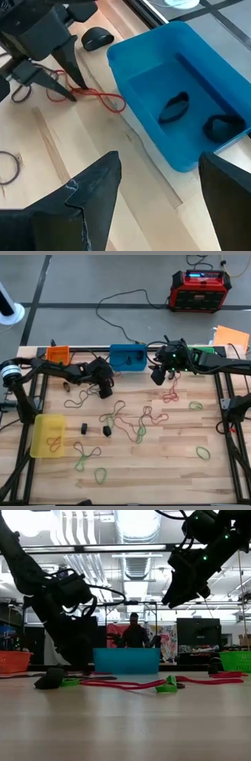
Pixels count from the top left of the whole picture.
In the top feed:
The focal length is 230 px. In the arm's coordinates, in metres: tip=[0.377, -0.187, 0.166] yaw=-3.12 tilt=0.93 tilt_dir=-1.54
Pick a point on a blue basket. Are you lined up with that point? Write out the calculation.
Blue basket: at (199, 91)
Where the gripper would land if lowered vertically: (153, 222)
Offset right in the image ≈ 0.071 m
Offset up in the image ≈ 0.180 m
Image right, in the arm's axes = (cos(yaw), sin(yaw)) = (cos(-3.12), sin(-3.12)) = (-1.000, -0.022)
Image up, in the arm's axes = (-sin(yaw), cos(yaw)) = (0.022, -1.000)
Move = offset right × image right + offset up × image up = 0.071 × (-1.000, -0.022) + 0.180 × (0.022, -1.000) = (-0.067, -0.182) m
Target = tip + move = (0.377, -0.187) + (-0.067, -0.182) = (0.310, -0.369) m
Distance to move = √((-0.067)² + (-0.182)²) = 0.194 m
Lined up (within 0.02 m)? 0.194 ≥ 0.02, so no
